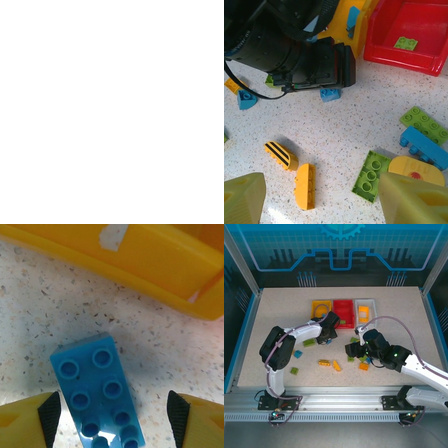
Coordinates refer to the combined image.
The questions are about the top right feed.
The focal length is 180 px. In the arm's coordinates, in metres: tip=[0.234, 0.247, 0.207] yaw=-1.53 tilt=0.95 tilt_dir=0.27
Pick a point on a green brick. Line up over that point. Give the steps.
Green brick: at (405, 43)
Spot straight below the gripper: (361, 194)
Error right in the picture ≈ 0.102 m
Error up in the picture ≈ 0.234 m
Picture right, in the arm's axes = (cos(yaw), sin(yaw)) = (cos(-1.53), sin(-1.53)) = (0.041, -0.999)
Picture up, in the arm's axes = (-sin(yaw), cos(yaw)) = (0.999, 0.041)
Move = error right · picture right + error up · picture up = 0.102 · (0.041, -0.999) + 0.234 · (0.999, 0.041) = (0.238, -0.092) m
Goal = tip + move = (0.234, 0.247) + (0.238, -0.092) = (0.472, 0.155) m
Length of the move = √(0.238² + (-0.092)²) = 0.255 m
Already lined up (within 0.02 m)? 0.255 ≥ 0.02, so no
